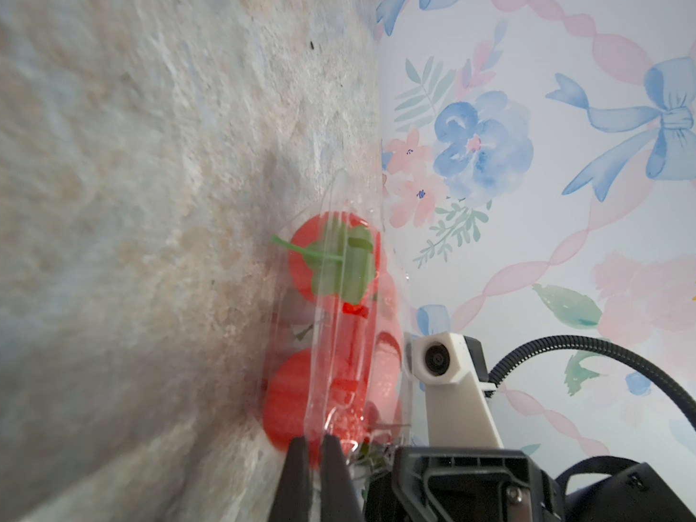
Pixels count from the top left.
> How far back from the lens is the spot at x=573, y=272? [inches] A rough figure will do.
20 inches
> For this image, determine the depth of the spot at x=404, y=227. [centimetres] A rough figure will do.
55 centimetres
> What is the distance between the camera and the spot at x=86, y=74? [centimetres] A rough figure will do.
6 centimetres
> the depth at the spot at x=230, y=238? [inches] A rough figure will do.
4 inches
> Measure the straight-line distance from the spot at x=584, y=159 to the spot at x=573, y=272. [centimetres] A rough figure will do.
15 centimetres
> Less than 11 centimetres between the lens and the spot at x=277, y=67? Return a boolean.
false
